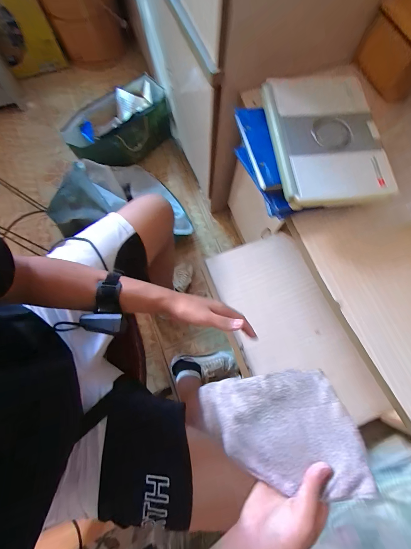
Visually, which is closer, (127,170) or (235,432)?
(235,432)

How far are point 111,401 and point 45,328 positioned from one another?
0.195 m

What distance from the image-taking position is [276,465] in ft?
0.967

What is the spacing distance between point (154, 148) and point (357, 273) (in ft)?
4.214

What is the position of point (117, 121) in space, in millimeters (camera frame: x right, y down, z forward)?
(-394, -685, 1036)

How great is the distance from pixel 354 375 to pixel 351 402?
6.5 cm

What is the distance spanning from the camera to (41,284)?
1.204 feet

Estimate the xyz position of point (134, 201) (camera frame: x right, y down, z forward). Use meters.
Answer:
(-0.182, -0.187, 0.591)

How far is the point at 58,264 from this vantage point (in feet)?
1.274

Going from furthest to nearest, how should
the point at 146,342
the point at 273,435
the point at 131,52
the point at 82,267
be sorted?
the point at 131,52 > the point at 146,342 > the point at 82,267 > the point at 273,435

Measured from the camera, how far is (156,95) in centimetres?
120.5

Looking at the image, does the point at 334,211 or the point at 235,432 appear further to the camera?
the point at 334,211

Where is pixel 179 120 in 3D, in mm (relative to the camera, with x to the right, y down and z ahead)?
(-133, -776, 1168)

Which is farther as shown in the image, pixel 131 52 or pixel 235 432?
pixel 131 52

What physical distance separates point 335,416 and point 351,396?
1.245ft

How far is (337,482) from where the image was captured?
0.272 meters

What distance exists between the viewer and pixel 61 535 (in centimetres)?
73.9

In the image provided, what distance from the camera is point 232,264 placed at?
677mm

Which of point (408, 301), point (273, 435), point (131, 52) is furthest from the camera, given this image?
point (131, 52)

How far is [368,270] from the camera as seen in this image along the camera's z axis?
1.618ft

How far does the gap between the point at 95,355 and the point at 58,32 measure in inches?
83.11

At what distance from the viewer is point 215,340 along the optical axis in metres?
1.064

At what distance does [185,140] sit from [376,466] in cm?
149.4
